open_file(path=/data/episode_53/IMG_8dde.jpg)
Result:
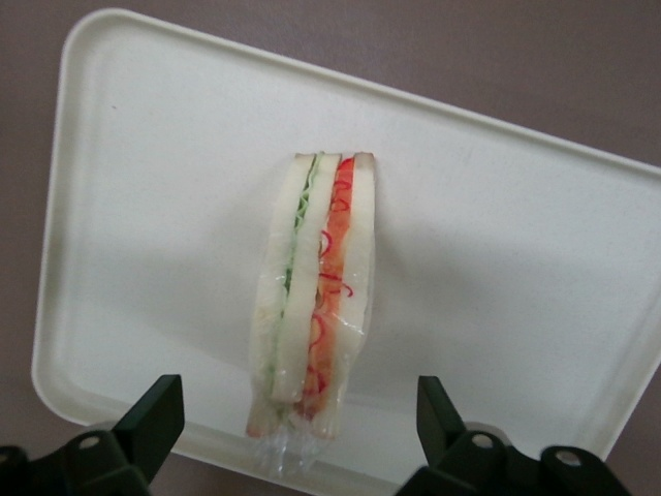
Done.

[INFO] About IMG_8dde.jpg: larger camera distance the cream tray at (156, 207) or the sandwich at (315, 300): The cream tray.
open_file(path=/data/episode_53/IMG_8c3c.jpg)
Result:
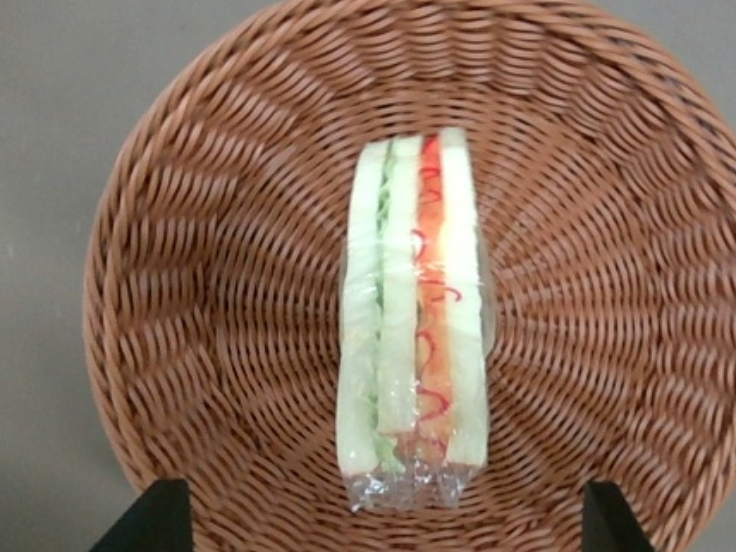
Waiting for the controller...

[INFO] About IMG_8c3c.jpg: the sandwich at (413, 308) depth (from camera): 23.1 centimetres.
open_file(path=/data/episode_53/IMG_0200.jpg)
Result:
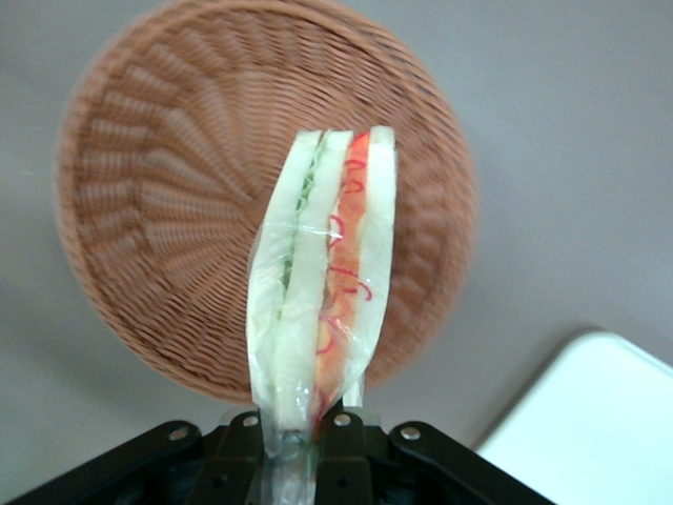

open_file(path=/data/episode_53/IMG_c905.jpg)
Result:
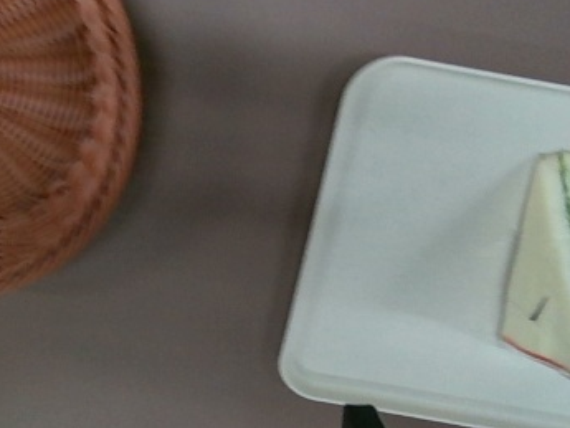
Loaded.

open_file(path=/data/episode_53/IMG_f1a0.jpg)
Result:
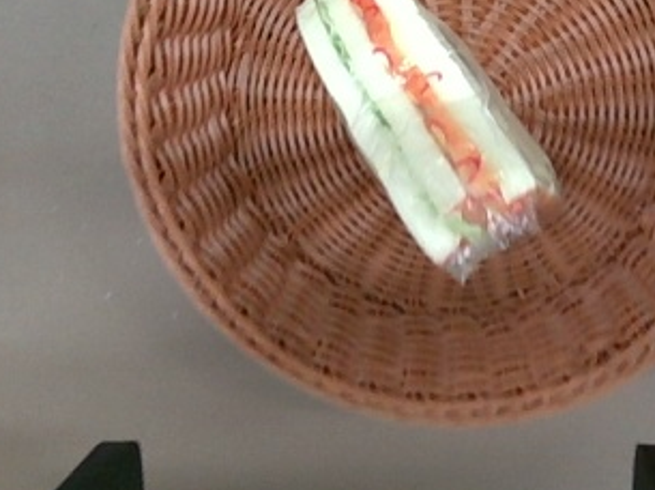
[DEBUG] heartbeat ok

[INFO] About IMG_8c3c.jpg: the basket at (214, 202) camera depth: 31.5 centimetres.
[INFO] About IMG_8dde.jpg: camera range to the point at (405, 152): 22.9 centimetres.
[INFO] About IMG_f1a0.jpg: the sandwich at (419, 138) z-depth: 30.3 centimetres.
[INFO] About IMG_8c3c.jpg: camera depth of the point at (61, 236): 34.2 centimetres.
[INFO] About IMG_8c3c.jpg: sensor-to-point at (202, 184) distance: 30.5 centimetres.
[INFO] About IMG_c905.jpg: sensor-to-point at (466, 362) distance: 50.5 centimetres.
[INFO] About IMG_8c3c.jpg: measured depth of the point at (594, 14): 25.0 centimetres.
